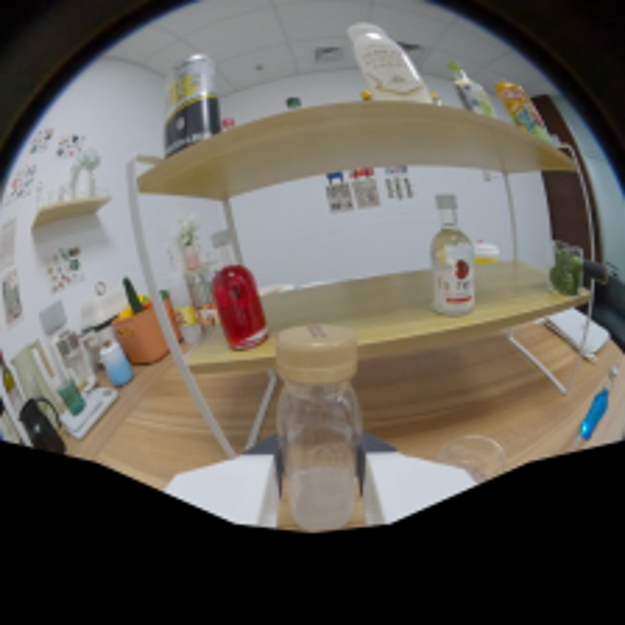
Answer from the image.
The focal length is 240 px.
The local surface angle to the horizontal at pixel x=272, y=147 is 1 degree.
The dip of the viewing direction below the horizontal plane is 20 degrees.
